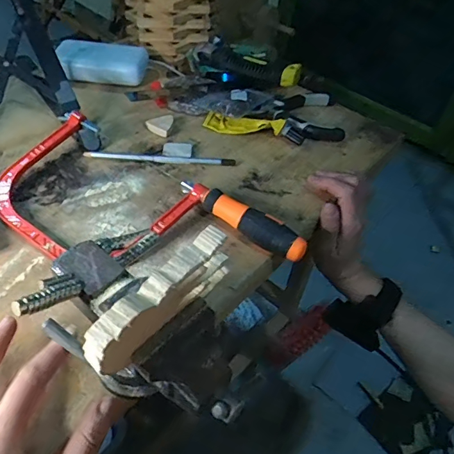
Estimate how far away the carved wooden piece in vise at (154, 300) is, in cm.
21.5
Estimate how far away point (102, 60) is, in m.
0.558
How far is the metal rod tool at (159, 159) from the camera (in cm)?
47.8
